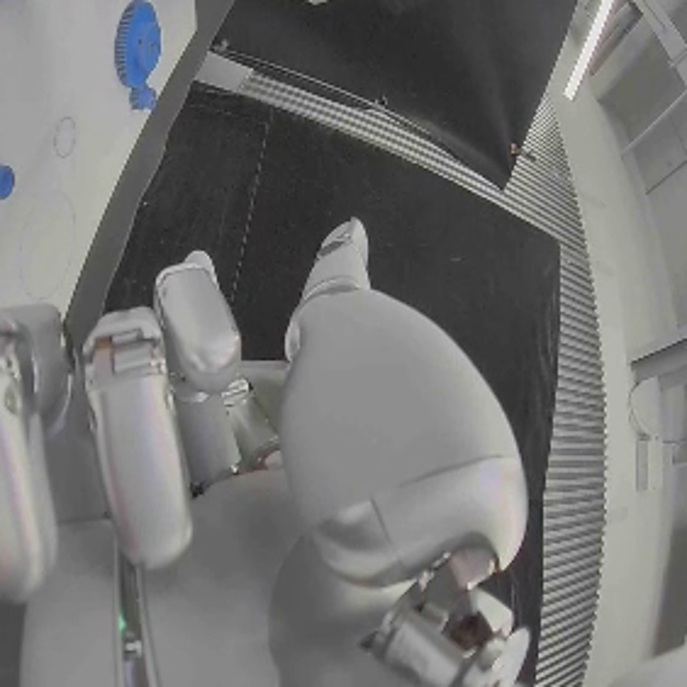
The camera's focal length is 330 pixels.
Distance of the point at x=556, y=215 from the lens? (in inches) 51.5
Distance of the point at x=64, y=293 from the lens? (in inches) 8.0
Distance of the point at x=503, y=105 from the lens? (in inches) 39.9
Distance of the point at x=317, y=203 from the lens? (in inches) 34.9
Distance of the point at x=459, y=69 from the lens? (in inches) 36.3
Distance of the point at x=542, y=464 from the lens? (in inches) 40.1
